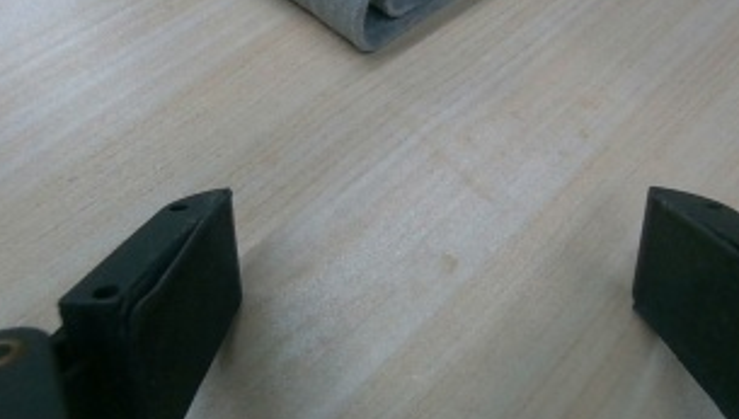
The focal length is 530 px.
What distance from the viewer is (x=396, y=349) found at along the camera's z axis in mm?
103

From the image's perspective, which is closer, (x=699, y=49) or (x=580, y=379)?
(x=580, y=379)

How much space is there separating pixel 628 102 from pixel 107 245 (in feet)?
0.411

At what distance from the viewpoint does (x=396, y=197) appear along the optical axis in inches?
4.61

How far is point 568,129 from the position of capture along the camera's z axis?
0.123m

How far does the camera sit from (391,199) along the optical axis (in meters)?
0.117

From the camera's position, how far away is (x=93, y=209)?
4.67 inches

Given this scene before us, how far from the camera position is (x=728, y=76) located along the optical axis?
0.128 m

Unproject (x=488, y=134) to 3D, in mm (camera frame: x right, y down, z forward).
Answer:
(28, -18, 123)

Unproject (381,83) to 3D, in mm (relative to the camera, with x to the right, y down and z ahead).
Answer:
(3, -32, 131)

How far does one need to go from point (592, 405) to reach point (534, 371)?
12 millimetres

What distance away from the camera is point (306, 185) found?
0.392 ft

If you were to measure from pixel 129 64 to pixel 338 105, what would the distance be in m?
0.056

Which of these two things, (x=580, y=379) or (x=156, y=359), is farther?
(x=580, y=379)

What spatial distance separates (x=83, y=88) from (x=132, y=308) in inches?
3.68

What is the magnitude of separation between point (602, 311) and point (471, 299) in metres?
0.026

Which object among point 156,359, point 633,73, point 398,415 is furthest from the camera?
point 633,73

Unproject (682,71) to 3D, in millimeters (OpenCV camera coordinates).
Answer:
(81, -36, 129)

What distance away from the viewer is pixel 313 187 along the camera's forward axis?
0.391 ft

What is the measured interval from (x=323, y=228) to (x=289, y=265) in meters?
0.011

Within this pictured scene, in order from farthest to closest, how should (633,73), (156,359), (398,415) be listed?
1. (633,73)
2. (398,415)
3. (156,359)

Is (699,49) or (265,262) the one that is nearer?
(265,262)

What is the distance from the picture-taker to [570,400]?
0.097 metres
